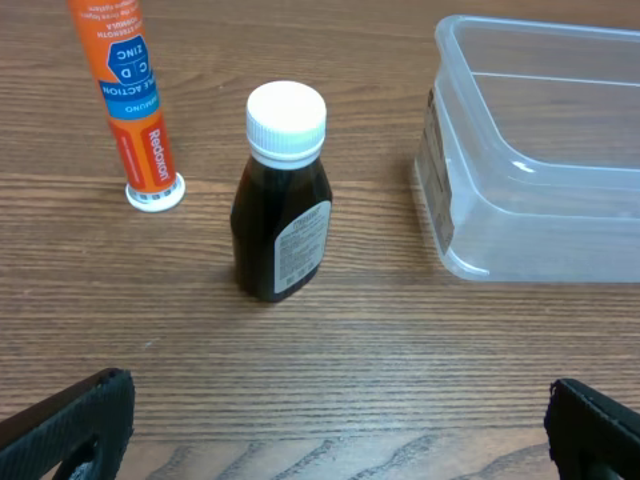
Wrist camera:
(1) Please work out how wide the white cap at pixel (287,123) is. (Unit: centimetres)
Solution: 2.8 cm
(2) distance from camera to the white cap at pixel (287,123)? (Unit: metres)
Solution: 0.153 m
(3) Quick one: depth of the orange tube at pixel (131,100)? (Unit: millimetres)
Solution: 203 mm
